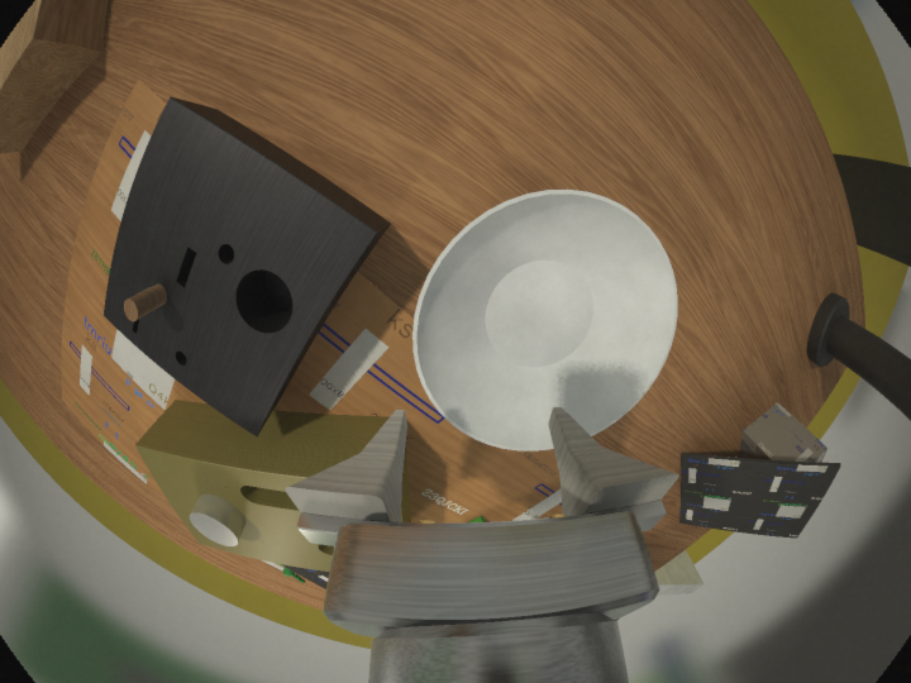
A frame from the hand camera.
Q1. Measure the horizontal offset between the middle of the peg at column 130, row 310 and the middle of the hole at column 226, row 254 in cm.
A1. 5.5

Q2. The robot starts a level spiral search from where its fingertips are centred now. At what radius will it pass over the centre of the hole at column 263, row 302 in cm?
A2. 10.4

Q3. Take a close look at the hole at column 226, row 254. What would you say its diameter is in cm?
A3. 1.0

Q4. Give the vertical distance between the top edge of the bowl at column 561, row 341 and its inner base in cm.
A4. 3.4

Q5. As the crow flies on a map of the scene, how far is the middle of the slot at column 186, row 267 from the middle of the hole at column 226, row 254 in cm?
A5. 2.8

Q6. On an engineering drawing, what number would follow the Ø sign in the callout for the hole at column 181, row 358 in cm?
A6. 0.9

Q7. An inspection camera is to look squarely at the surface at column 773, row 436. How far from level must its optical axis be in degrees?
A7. 0

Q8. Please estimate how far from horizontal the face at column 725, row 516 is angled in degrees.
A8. 45

